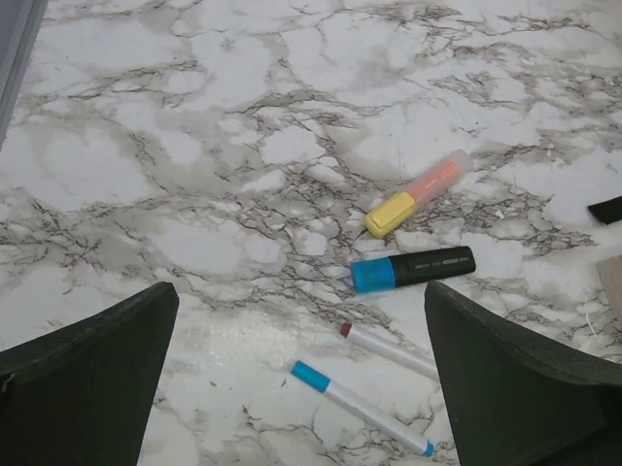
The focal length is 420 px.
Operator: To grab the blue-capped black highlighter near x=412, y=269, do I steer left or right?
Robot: right
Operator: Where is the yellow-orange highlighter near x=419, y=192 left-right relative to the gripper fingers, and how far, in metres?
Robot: right: 0.096
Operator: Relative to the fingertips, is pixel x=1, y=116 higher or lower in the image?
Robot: higher
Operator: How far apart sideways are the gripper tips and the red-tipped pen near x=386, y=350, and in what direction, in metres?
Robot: right: 0.061
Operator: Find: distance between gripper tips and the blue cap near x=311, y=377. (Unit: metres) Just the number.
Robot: 0.198
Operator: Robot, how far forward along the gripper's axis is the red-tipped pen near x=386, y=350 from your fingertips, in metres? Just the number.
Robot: 0.065
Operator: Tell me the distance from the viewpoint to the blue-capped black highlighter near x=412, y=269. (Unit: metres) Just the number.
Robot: 0.348
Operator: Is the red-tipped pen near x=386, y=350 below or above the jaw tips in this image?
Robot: below
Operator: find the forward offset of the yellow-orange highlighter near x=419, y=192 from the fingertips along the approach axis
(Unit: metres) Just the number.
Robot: 0.187
